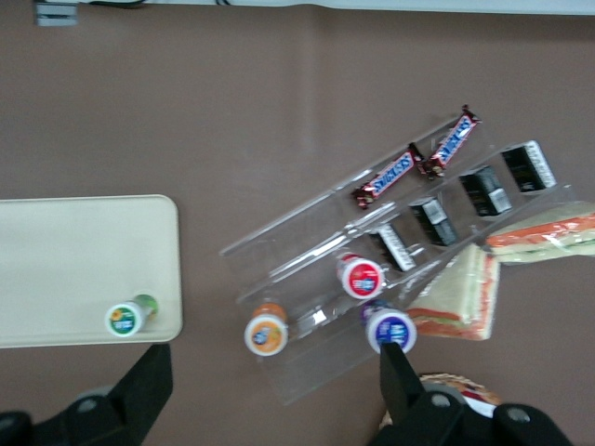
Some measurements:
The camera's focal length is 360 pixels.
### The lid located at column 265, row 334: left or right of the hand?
It's left for the lid located at column 265, row 334.

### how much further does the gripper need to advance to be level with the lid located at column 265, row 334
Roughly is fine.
32 centimeters.

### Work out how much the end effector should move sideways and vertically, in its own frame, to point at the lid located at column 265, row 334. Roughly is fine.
Move 4 centimeters left and 14 centimeters down.

